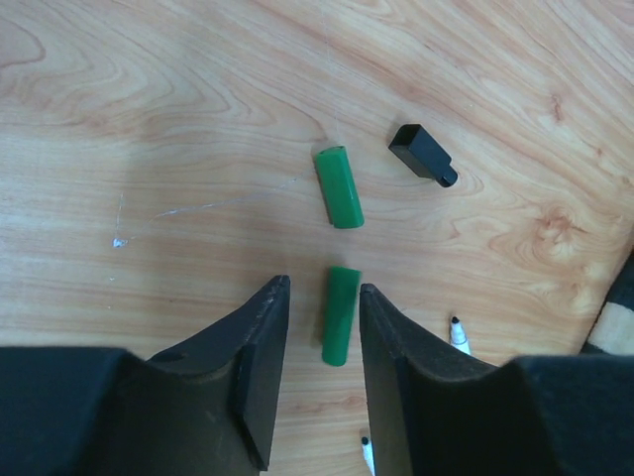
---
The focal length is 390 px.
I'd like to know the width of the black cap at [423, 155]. 1.5 centimeters
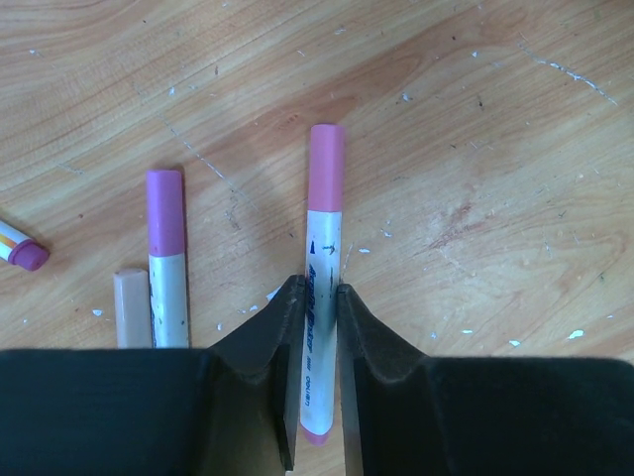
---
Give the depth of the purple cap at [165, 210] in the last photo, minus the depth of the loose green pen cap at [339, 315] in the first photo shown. -2.5 centimeters
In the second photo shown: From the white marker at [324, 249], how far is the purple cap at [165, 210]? 5.7 centimeters
